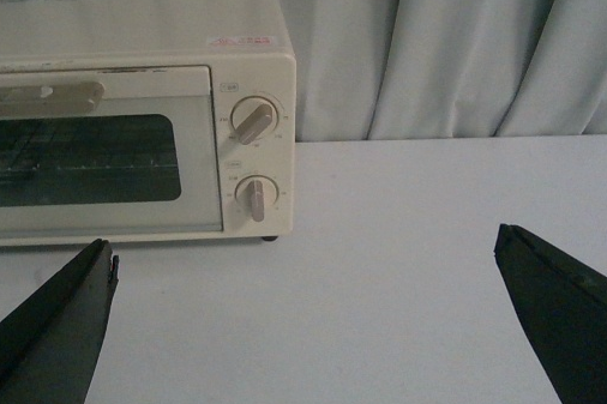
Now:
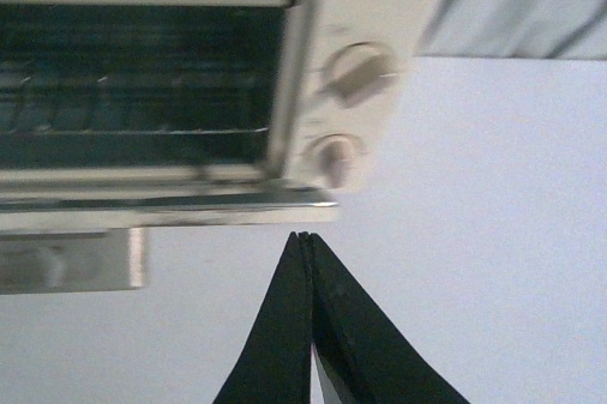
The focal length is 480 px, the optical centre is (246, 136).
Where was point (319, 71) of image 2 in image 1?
[225, 120]
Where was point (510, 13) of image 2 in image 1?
[438, 97]
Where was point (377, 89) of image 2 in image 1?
[262, 128]
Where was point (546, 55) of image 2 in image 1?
[489, 134]
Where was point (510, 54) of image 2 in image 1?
[454, 135]
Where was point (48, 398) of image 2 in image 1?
hidden
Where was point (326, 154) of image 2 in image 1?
[247, 192]
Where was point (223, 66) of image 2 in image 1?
hidden
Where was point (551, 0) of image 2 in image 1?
[469, 84]
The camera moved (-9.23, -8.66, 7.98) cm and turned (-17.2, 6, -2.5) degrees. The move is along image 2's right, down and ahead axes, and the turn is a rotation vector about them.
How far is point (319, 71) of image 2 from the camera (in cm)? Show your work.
In image 1: (225, 120)
Lens distortion: small
Without the rotation = (225, 120) rotated by (17.2, -6, 2.5) degrees = (175, -34)
Shift in x = 175 - 319 = -144 px
Pixels from centre = 175 - 246 = -71 px
Depth = (focal length * move right - pixels from centre * move ahead) / shift = (480 * (-9.23) - (-71) * 7.98) / (-144) = (-4430.4 - (-566.58)) / (-144) = -3863.82 / (-144) = 26.8 cm
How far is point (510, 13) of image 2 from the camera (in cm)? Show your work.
In image 1: (438, 97)
Lens distortion: small
Without the rotation = (438, 97) rotated by (17.2, -6, 2.5) degrees = (397, -44)
Shift in x = 397 - 510 = -113 px
Pixels from centre = 397 - 246 = 151 px
Depth = (focal length * move right - pixels from centre * move ahead) / shift = (480 * (-9.23) - 151 * 7.98) / (-113) = (-4430.4 - 1204.98) / (-113) = -5635.38 / (-113) = 49.9 cm
